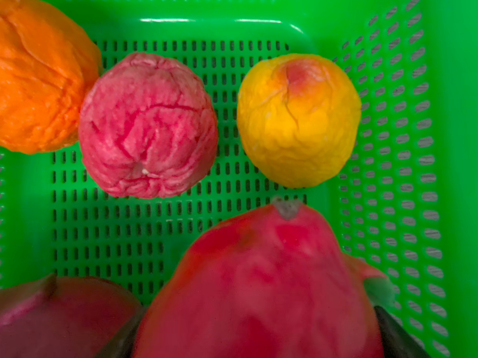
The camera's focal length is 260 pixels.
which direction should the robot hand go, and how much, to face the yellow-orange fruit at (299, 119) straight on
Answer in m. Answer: 0.014 right; 0.055 up
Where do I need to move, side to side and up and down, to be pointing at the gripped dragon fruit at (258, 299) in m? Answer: 0.002 left; 0.034 up
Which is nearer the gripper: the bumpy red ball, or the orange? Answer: bumpy red ball
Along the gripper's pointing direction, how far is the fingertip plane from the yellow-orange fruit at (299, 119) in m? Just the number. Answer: 0.050
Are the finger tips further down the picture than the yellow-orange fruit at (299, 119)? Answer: yes
